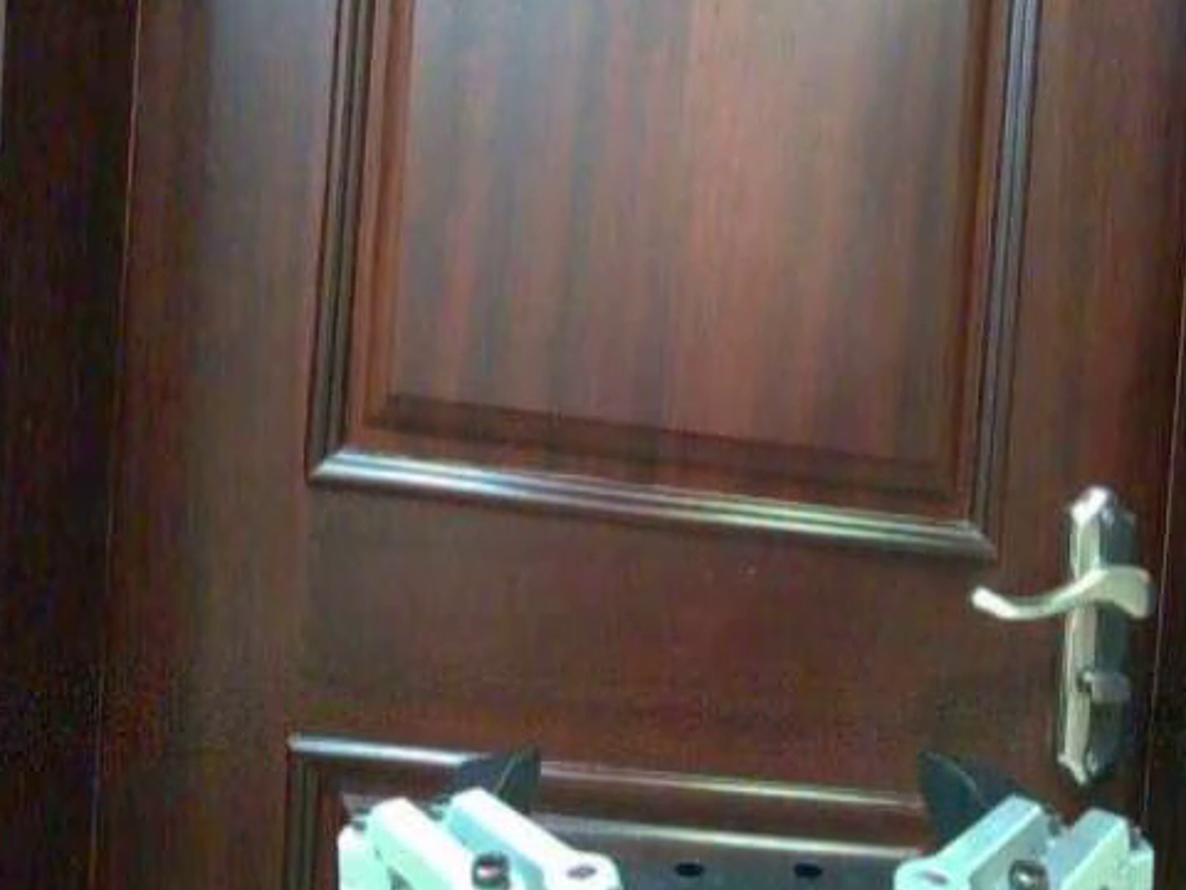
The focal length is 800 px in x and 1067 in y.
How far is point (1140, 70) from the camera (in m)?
0.52
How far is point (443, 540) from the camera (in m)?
0.49
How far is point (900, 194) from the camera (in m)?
0.51
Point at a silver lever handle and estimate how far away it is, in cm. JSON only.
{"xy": [1120, 587], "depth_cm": 47.5}
